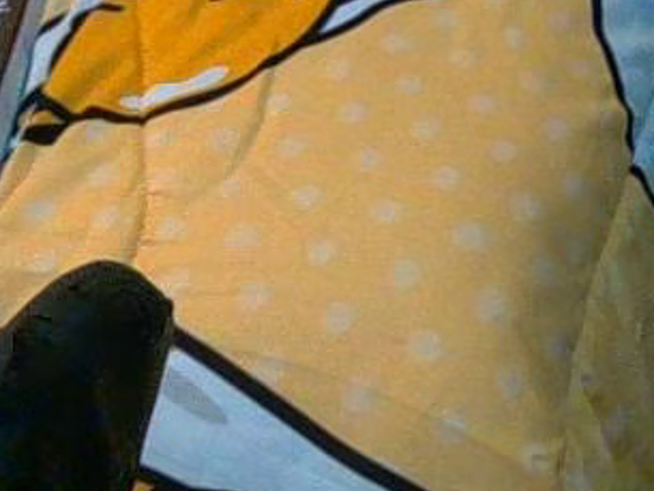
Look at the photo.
Operator: How much farther than the spot at x=603, y=436 is the spot at x=342, y=93 from the camera?
[A] 5 centimetres [B] 11 centimetres
Robot: A
Operator: farther from camera: the spot at x=288, y=309 or the spot at x=468, y=84?
[A] the spot at x=468, y=84 [B] the spot at x=288, y=309
Robot: A
Operator: How far off is the spot at x=423, y=477 from whoever took this picture?
[A] 26 centimetres [B] 5 centimetres [C] 15 centimetres [D] 9 centimetres
Robot: A
Operator: Can you tell how far the spot at x=414, y=116 is from the camera?
[A] 32 centimetres [B] 19 centimetres
Robot: A
Operator: What is the depth value of the spot at x=599, y=209?
[A] 65 centimetres [B] 31 centimetres [C] 282 centimetres [D] 136 centimetres
Robot: B
Operator: What is the direct line distance between the spot at x=423, y=477 and the spot at x=342, y=93?
[A] 31 centimetres [B] 15 centimetres [C] 138 centimetres [D] 66 centimetres
Robot: B
